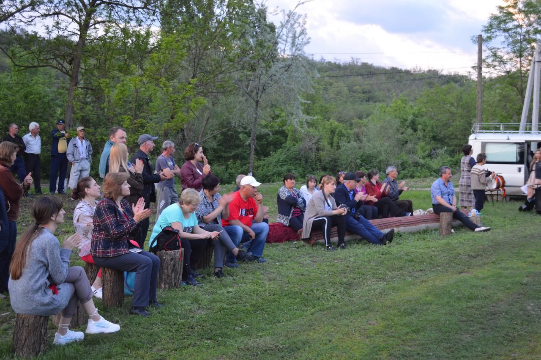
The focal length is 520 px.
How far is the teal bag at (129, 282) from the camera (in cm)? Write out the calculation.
Edge pixels: (129, 271), (129, 295)
True size ~ 28.1 cm
Size in the image = 295 - 271 = 24 px
Depth = focal length * true size / size in the image = 520 * 28.1 / 24 = 608.8 cm
